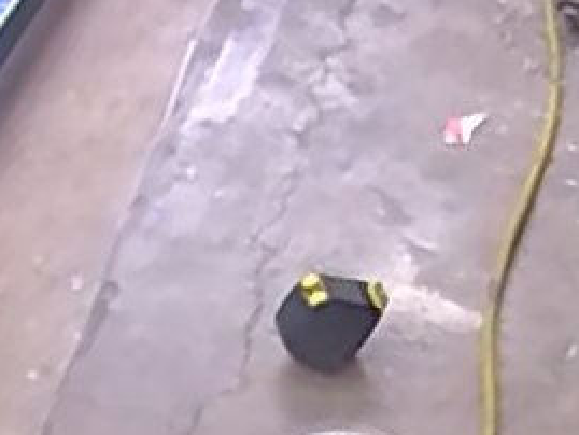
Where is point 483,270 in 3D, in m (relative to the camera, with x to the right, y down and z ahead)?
(0.146, 0.040, 1.052)

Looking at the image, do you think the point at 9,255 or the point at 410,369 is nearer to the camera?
the point at 410,369

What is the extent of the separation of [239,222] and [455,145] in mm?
200

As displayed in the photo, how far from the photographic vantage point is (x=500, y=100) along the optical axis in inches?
48.44

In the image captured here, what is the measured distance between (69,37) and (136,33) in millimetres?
88

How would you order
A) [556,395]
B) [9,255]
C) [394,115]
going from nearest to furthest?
[556,395], [394,115], [9,255]

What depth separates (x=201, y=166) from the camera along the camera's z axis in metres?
1.16

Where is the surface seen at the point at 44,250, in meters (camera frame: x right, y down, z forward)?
(-0.254, 0.035, 1.493)

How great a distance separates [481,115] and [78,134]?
0.63m

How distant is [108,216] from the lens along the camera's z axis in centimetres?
150.8

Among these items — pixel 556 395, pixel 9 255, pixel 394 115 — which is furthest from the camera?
pixel 9 255

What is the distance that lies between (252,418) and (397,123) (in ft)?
1.14

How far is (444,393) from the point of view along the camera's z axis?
3.138 feet

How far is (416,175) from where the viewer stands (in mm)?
1142

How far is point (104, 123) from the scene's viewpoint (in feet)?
5.54

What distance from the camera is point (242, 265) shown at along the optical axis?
3.494 ft

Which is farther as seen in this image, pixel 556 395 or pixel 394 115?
pixel 394 115

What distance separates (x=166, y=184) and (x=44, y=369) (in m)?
0.31

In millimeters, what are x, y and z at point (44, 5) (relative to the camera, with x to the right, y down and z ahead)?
(-327, -284, 1930)

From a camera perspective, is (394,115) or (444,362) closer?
(444,362)

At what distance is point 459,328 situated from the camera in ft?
3.31

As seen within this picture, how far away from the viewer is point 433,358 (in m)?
0.99

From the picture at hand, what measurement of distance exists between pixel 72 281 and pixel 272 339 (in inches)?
20.18
